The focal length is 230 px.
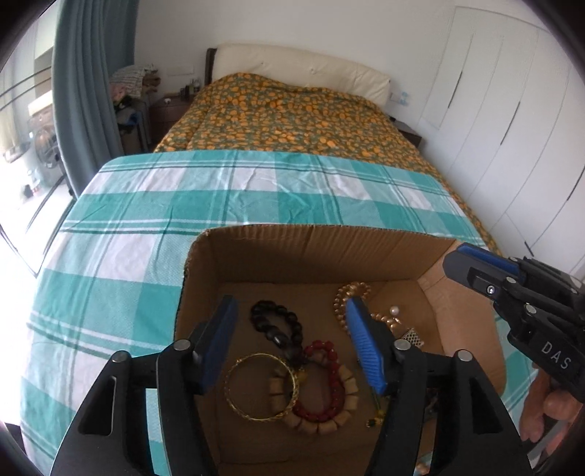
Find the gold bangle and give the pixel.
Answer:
(261, 386)

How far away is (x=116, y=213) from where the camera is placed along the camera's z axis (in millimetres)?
284

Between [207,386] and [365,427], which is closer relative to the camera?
[207,386]

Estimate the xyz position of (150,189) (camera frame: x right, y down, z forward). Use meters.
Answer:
(-0.243, -0.092, 0.332)

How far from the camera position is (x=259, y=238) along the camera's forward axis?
0.189 m

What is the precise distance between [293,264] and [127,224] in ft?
0.849

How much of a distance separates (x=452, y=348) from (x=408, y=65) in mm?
2686

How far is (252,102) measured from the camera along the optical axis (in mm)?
1440

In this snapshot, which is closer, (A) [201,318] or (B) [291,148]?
(A) [201,318]

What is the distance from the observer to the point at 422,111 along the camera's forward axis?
2044 millimetres

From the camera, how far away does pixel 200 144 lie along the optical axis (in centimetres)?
101.0

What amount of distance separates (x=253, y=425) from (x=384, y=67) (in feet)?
8.699

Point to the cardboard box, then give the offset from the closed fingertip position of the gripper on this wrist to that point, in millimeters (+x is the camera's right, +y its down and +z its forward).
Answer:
(255, 252), offset (-31, -26, 72)

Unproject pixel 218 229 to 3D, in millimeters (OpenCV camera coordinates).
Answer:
(-57, -10, 172)

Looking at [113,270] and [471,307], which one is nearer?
[471,307]

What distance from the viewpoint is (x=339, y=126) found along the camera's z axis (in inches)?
58.07

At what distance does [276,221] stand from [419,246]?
19.6 centimetres

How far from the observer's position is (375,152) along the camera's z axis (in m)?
1.290

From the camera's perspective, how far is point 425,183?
0.517 metres
